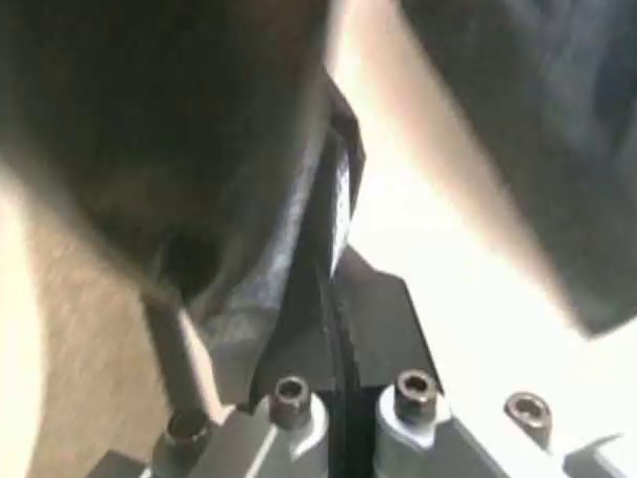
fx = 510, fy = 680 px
From where the camera stands, is the point at x=483, y=334 or the point at x=373, y=222 closer?
A. the point at x=483, y=334 B. the point at x=373, y=222
-> A.
Depth comparison between the point at x=61, y=472 and the point at x=589, y=371: which is farther?
A. the point at x=61, y=472 B. the point at x=589, y=371
-> A.
Looking at this photo, what's the depth of the point at x=535, y=308?
A. 61.7 centimetres B. 33.5 centimetres
-> B.
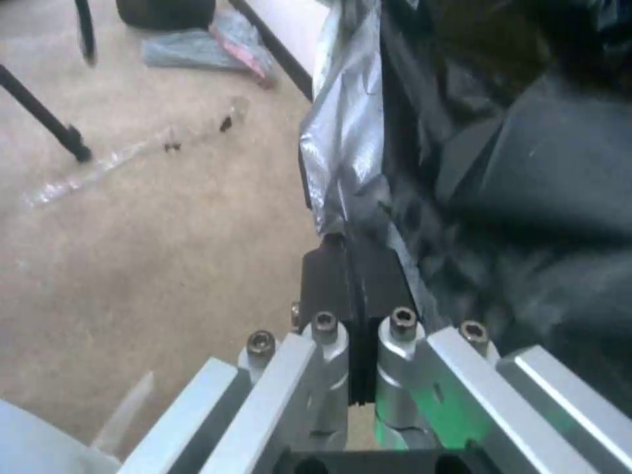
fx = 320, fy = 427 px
From where the camera stands, is the point at x=277, y=61 or the point at x=40, y=391 closer?
A. the point at x=277, y=61 B. the point at x=40, y=391
-> B.
Depth comparison between the point at x=178, y=122 and the point at x=111, y=30: which is farther?
A. the point at x=178, y=122 B. the point at x=111, y=30
-> B.
Looking at this photo, what's the depth of the point at x=231, y=22?
A. 52.4 centimetres B. 99.8 centimetres
-> B.
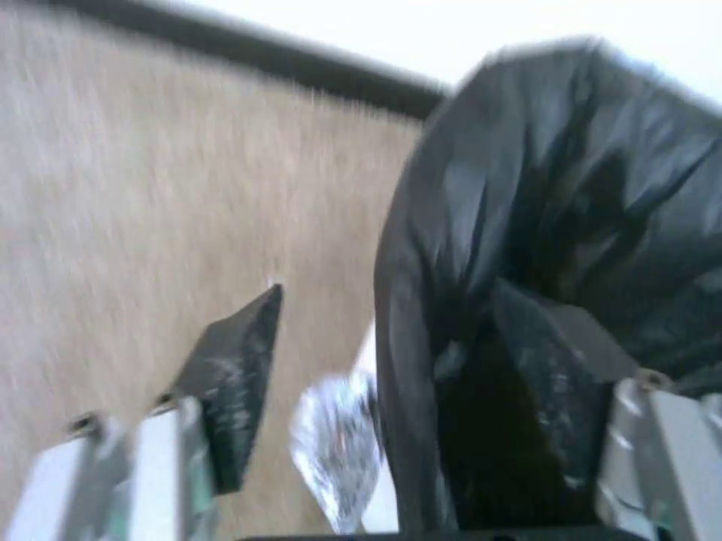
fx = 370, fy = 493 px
From where the camera stands, is the point at x=100, y=288 or the point at x=298, y=180 closer?
A. the point at x=298, y=180 B. the point at x=100, y=288
-> B.
Depth comparison between the point at x=43, y=263 and the point at x=373, y=76: which is farther?
A. the point at x=43, y=263 B. the point at x=373, y=76
-> B.
Looking at this photo, what's the depth of the point at x=396, y=98?
A. 22.7 centimetres B. 49.0 centimetres C. 4.8 centimetres D. 10.5 centimetres
-> B.
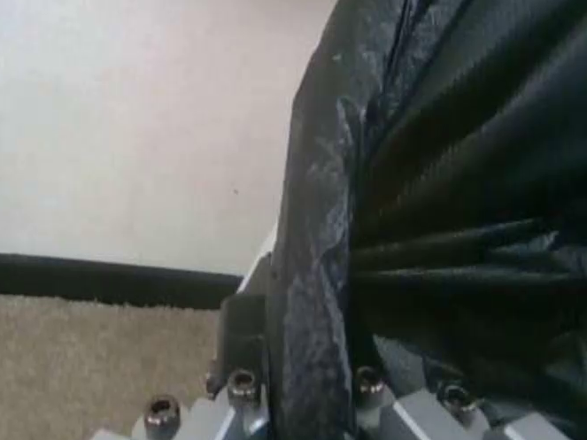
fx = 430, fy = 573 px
From where the camera stands, is the point at x=151, y=328 or the point at x=53, y=174 closer?
A. the point at x=53, y=174 B. the point at x=151, y=328
-> A.
Depth comparison between the point at x=4, y=248 and the point at x=431, y=167: which is farther?
A. the point at x=431, y=167 B. the point at x=4, y=248
-> B.
Looking at this photo, what's the depth of the point at x=271, y=171?
A. 28.7 centimetres B. 49.8 centimetres
-> B.
